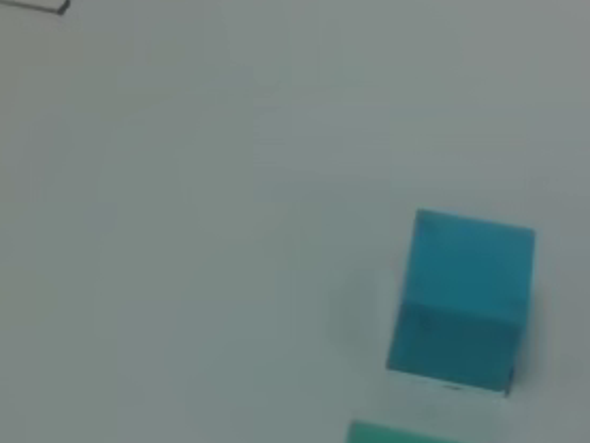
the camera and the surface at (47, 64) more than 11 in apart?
yep
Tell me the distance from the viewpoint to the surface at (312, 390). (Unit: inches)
It's about 16.3 in away.
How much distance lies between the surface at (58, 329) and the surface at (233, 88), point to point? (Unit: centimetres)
About 13.4 cm, straight-line.
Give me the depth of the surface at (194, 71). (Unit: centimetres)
51.1 cm or so.
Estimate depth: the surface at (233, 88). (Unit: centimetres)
It's about 50.6 cm away.
